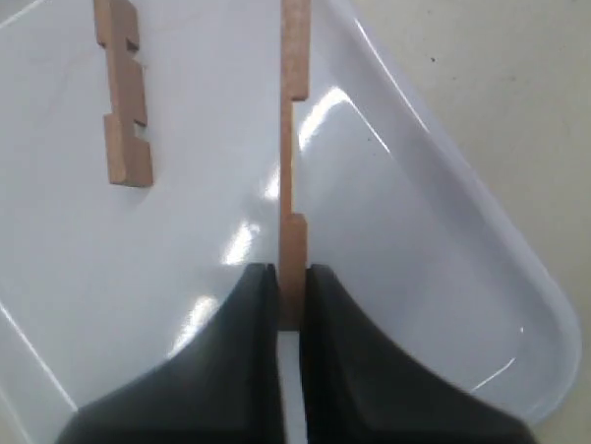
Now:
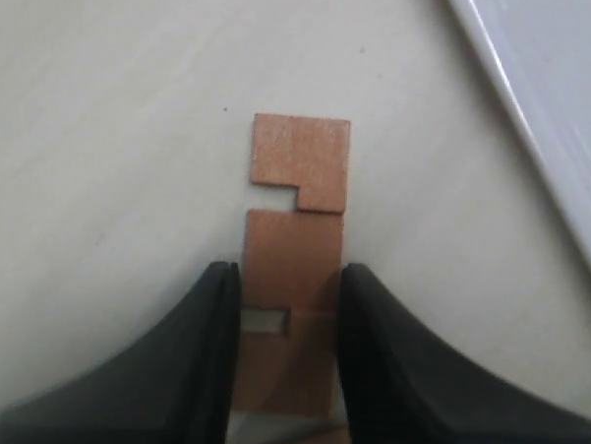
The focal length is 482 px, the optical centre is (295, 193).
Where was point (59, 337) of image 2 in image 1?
out of view
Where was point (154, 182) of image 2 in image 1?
out of view
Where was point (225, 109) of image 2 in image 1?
out of view
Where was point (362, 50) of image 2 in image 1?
out of view
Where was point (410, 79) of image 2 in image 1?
out of view
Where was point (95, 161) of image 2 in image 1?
out of view
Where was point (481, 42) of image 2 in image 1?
out of view
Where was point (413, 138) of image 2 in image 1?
out of view
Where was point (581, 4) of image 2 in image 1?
out of view
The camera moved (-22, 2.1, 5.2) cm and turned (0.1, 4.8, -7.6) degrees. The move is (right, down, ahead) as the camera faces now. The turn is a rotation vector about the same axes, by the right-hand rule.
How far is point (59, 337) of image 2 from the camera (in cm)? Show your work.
In image 1: out of view, so can't triangulate
Estimated depth ≈ 12.6 cm
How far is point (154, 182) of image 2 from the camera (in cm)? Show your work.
In image 1: out of view, so can't triangulate
Estimated depth ≈ 12.8 cm
